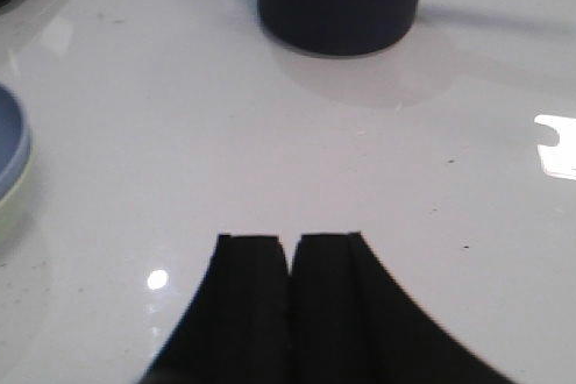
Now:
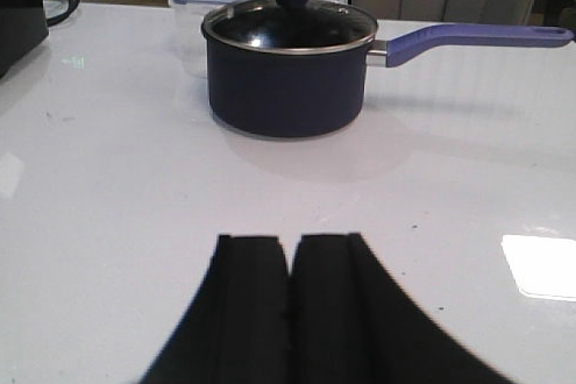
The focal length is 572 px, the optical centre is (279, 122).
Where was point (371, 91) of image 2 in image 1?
[426, 2]
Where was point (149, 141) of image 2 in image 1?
[198, 51]
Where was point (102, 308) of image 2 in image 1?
[156, 228]
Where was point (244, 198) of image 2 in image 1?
[289, 121]
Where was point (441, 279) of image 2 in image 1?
[472, 221]
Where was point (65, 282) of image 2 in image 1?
[123, 199]
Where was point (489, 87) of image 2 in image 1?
[553, 1]
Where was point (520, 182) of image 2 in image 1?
[568, 118]
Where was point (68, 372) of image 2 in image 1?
[127, 286]
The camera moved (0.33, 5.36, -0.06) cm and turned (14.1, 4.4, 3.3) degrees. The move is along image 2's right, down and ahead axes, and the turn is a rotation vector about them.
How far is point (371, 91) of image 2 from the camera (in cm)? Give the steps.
In image 1: (426, 2)
Lens distortion: small
With the camera's turn undone = (426, 2) rotated by (-14.1, -4.4, -3.3) degrees = (374, 139)
Parallax in y = 139 - 91 = 48 px
Pixels from centre = 139 - 122 = 17 px
Depth = (focal length * move down - pixels from centre * move ahead) / parallax = (572 * 5.36 - 17 * (-0.06)) / 48 = (3065.92 - (-1.02)) / 48 = 3066.94 / 48 = 63.9 cm
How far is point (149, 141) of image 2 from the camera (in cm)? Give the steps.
In image 1: (198, 51)
Lens distortion: small
With the camera's turn undone = (198, 51) rotated by (-14.1, -4.4, -3.3) degrees = (152, 199)
Parallax in y = 199 - 141 = 58 px
Pixels from centre = 199 - 122 = 77 px
Depth = (focal length * move down - pixels from centre * move ahead) / parallax = (572 * 5.36 - 77 * (-0.06)) / 58 = (3065.92 - (-4.62)) / 58 = 3070.54 / 58 = 52.9 cm
